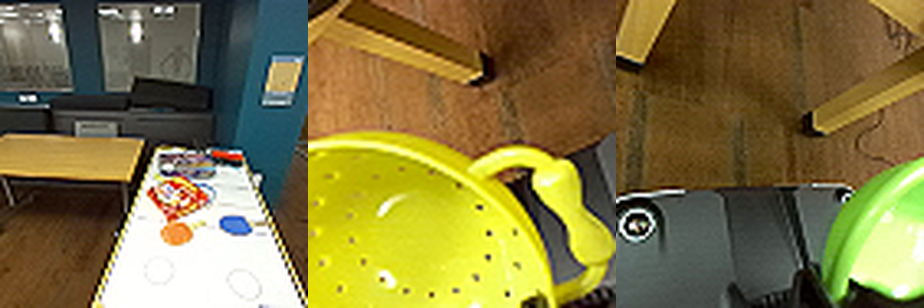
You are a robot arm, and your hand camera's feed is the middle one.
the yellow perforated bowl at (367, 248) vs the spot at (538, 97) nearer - The yellow perforated bowl at (367, 248).
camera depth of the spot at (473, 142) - 111 cm.
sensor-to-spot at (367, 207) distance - 17 cm.
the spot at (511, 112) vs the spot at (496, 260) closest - The spot at (496, 260).
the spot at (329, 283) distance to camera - 17 cm.
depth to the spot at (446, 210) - 17 cm.
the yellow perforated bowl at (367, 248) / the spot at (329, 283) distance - 2 cm.
